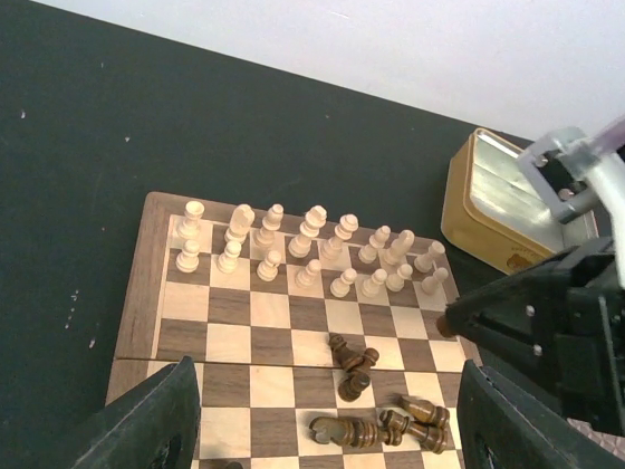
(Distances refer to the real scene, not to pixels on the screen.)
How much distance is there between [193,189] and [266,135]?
0.124 metres

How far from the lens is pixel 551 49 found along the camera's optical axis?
660mm

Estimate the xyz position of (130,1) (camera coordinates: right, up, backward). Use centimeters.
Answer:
(-22.7, 28.9, -54.9)

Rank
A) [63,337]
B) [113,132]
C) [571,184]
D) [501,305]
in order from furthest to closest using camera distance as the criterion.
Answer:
[113,132], [63,337], [501,305], [571,184]

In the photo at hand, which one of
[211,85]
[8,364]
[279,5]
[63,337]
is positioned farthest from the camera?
[279,5]

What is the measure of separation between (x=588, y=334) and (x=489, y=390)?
128 millimetres

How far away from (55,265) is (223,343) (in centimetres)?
13.5

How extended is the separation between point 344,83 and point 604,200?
1.785 ft

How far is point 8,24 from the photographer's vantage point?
0.456 metres

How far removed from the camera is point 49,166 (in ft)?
1.202

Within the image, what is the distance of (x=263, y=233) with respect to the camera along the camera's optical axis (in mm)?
359

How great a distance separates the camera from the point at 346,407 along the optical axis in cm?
30.4

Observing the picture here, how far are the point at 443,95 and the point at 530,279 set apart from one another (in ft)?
1.889

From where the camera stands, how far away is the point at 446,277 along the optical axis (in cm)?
38.9

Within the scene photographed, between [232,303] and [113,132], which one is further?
[113,132]

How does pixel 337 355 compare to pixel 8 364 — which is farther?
pixel 337 355

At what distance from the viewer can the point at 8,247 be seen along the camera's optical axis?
0.314 metres

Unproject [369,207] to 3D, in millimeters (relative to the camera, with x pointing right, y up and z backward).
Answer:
(64, 30, -483)

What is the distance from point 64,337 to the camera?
0.952 feet

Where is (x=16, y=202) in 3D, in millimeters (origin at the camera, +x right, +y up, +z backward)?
(-225, 24, -336)

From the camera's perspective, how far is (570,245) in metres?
0.561

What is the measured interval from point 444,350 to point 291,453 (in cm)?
16.1

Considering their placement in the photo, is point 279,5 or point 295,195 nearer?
point 295,195
